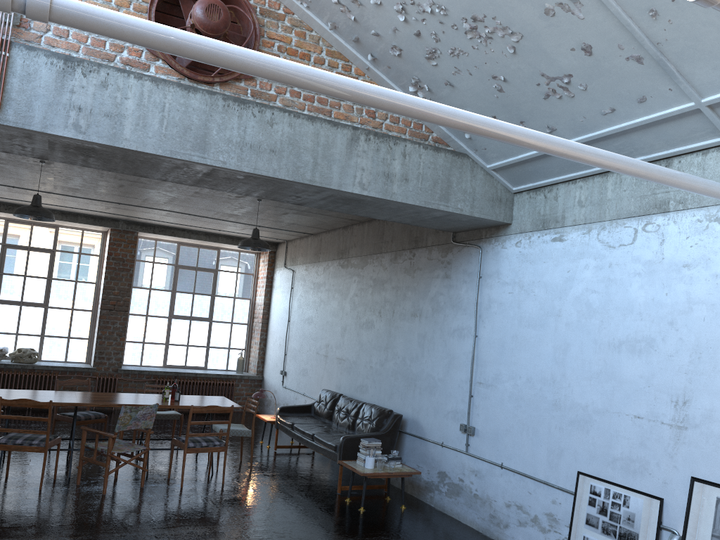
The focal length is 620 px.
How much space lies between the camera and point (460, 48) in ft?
17.6

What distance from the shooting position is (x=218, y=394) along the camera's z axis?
13657mm

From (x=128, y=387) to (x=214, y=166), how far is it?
29.0 ft

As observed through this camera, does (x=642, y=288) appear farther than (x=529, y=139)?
Yes

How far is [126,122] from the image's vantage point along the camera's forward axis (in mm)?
5227

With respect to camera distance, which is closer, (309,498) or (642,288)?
(642,288)

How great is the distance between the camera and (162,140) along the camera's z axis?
5351 millimetres

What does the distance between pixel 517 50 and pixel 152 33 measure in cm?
360

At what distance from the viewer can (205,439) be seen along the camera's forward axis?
795cm

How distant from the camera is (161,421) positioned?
11908mm

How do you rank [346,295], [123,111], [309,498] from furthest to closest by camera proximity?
[346,295] > [309,498] > [123,111]

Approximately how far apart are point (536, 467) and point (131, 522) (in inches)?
159

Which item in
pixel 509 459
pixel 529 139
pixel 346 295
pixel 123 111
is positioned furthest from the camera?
pixel 346 295

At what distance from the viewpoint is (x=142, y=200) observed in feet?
34.2

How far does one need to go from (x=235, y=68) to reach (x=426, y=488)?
665cm

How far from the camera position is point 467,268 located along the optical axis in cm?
766

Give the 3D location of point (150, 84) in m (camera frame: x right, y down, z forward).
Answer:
(-1.79, -1.59, 5.33)

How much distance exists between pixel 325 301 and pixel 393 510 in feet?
15.7

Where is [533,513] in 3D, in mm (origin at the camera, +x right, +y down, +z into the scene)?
(1717, 2414, 6178)

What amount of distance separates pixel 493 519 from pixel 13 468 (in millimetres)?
5814

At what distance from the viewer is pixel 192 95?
548cm

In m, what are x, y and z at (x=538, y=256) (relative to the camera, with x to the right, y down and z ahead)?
(1.88, -0.14, 6.56)

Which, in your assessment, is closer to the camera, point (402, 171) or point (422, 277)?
point (402, 171)
